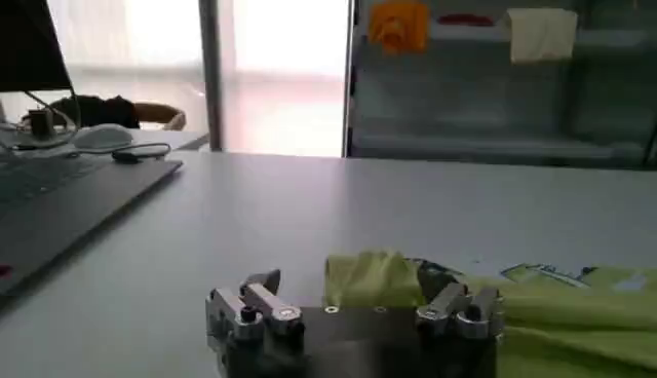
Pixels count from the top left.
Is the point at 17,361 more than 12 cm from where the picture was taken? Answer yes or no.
Yes.

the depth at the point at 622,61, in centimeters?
Around 116.9 cm.

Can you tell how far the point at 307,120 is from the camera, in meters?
Around 1.729 m.

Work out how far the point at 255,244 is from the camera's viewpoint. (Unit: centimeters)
Around 32.0 cm.

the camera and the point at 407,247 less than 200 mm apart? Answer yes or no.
No.

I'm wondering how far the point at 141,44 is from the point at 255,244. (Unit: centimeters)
Around 181.6 cm.

